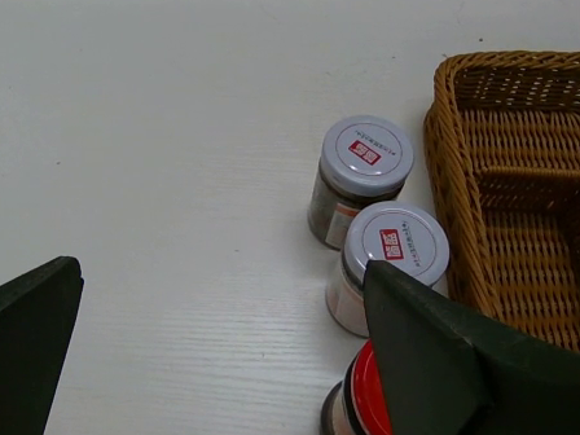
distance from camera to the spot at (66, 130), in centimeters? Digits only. 45.6
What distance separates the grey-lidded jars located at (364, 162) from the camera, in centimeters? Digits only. 34.2
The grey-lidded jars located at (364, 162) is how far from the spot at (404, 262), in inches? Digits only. 2.9
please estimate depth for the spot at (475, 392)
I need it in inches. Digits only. 3.2
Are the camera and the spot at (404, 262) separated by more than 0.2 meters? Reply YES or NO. YES
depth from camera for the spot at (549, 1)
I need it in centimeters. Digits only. 59.3
